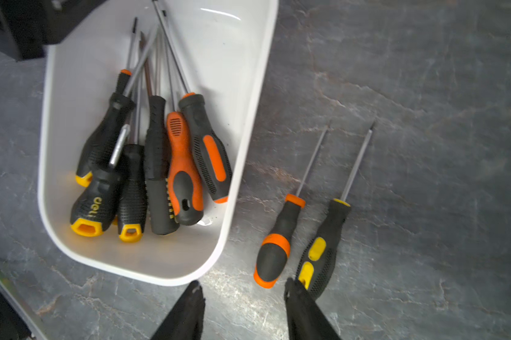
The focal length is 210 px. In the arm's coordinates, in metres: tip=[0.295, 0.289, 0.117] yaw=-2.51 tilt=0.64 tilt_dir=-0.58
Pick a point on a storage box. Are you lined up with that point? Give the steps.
Storage box: pixel (222, 32)
Where the gripper would land if lowered straight down: (267, 256)
Error right in the image ≈ -0.043 m
Error up in the image ≈ 0.201 m
Image right, in the arm's axes = (cos(yaw), sin(yaw)) = (cos(-2.51), sin(-2.51)) = (-0.807, -0.590)
Image up, in the arm's axes = (-sin(yaw), cos(yaw)) = (0.590, -0.807)
Move = error right × image right + error up × image up = -0.043 × (-0.807, -0.590) + 0.201 × (0.590, -0.807) = (0.153, -0.137) m
Goal = tip + move = (0.295, 0.289) + (0.153, -0.137) = (0.448, 0.152) m
Distance to move = √(0.153² + (-0.137)²) = 0.205 m
Lined up (within 0.02 m)? 0.205 ≥ 0.02, so no
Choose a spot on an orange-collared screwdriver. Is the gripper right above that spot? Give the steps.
Orange-collared screwdriver: pixel (210, 156)
Where the gripper would land if lowered straight down: (267, 256)
Error right in the image ≈ -0.047 m
Error up in the image ≈ 0.079 m
Image right, in the arm's axes = (cos(yaw), sin(yaw)) = (cos(-2.51), sin(-2.51)) = (-0.807, -0.590)
Image up, in the arm's axes = (-sin(yaw), cos(yaw)) = (0.590, -0.807)
Move = error right × image right + error up × image up = -0.047 × (-0.807, -0.590) + 0.079 × (0.590, -0.807) = (0.085, -0.036) m
Goal = tip + move = (0.295, 0.289) + (0.085, -0.036) = (0.380, 0.253) m
Distance to move = √(0.085² + (-0.036)²) = 0.092 m
Lined up (within 0.02 m)? 0.092 ≥ 0.02, so no
